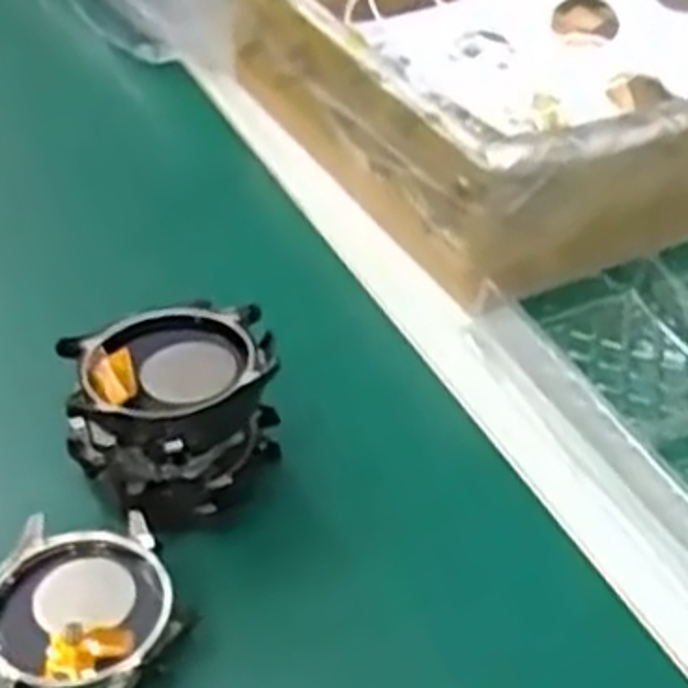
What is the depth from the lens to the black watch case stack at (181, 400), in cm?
32.5
